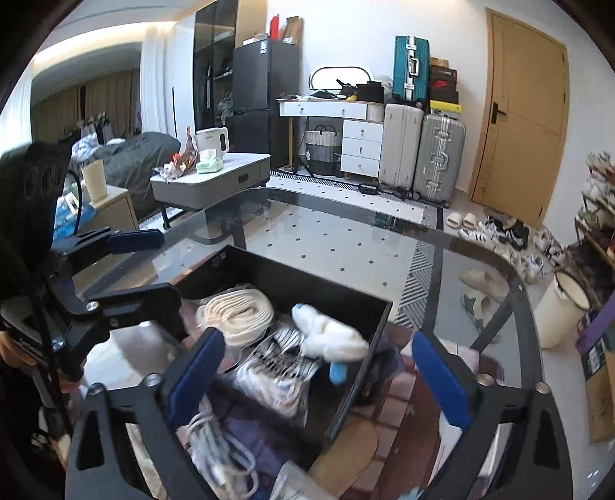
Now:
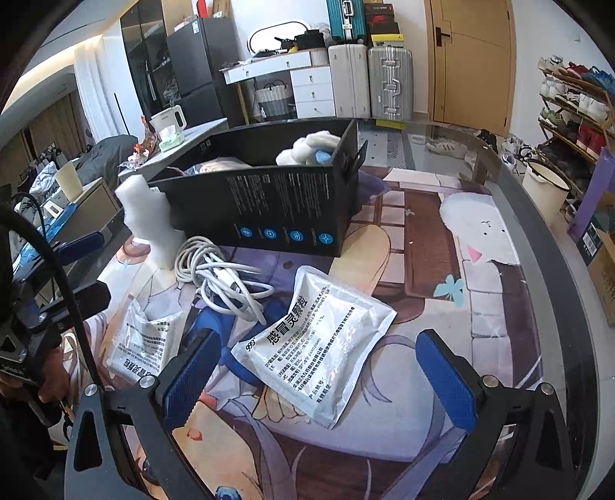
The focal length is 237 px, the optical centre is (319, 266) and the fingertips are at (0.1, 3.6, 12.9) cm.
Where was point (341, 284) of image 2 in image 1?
[315, 490]
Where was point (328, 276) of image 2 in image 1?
[307, 477]
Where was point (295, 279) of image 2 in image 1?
[277, 477]
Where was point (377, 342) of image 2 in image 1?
out of view
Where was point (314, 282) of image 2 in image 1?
[293, 488]
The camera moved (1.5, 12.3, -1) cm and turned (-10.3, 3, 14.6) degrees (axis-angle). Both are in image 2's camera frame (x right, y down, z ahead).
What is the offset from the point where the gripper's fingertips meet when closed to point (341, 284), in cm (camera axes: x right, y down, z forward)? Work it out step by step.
Same point in image 1: (315, 490)
Lens distortion: too large to triangulate
Estimated depth ≈ 14.7 cm
Right of the camera = (x - centre x) * depth / focal length = (341 - 319) * 14.7 / 237 = 1.4 cm
Down from the camera = (y - centre y) * depth / focal length = (284 - 266) * 14.7 / 237 = 1.1 cm
From the fingertips = (right, down, depth) - fingertips = (1.4, 1.1, 14.7) - (0.1, 3.6, 12.9) = (1.3, -2.5, 1.8) cm
Between the fingers? no
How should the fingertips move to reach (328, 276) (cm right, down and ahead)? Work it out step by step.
Same point in image 1: (307, 477)
Lens distortion: too large to triangulate
Estimated depth ≈ 15.5 cm
Right of the camera = (x - centre x) * depth / focal length = (328 - 319) * 15.5 / 237 = 0.6 cm
Down from the camera = (y - centre y) * depth / focal length = (276 - 266) * 15.5 / 237 = 0.7 cm
From the fingertips = (right, down, depth) - fingertips = (0.6, 0.7, 15.5) - (0.1, 3.6, 12.9) = (0.5, -2.9, 2.6) cm
Between the fingers? no
